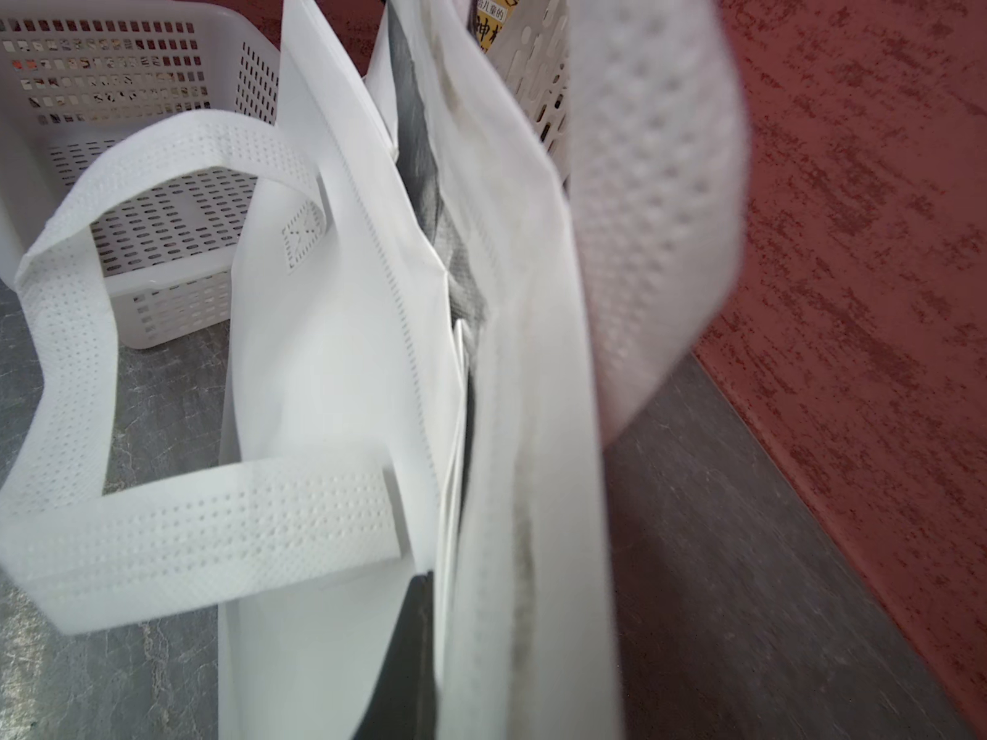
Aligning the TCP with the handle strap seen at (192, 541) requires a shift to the left.
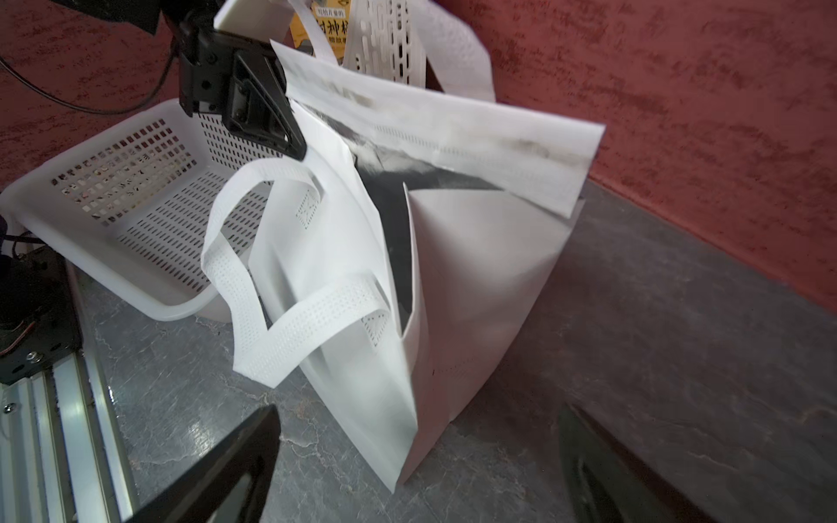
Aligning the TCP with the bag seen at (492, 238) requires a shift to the right.
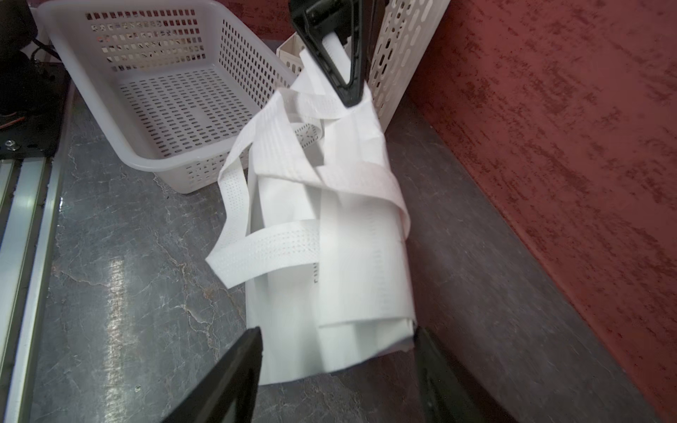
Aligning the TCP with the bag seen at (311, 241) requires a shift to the left.
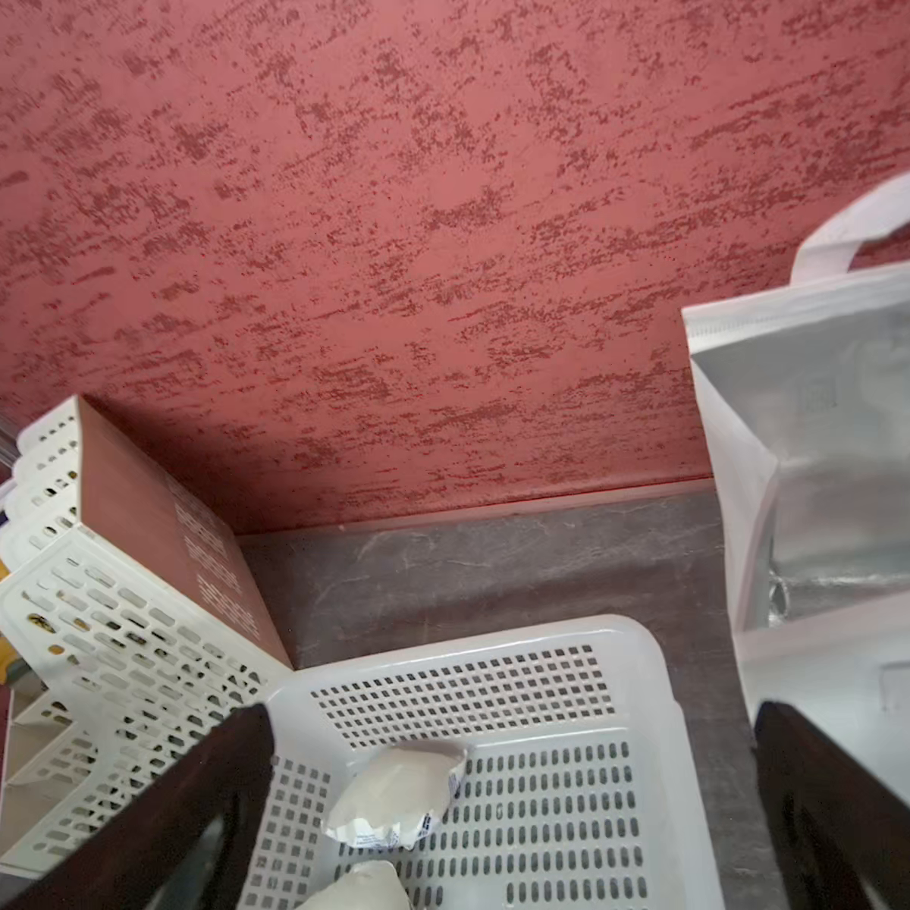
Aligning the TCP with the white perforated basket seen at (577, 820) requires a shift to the right.
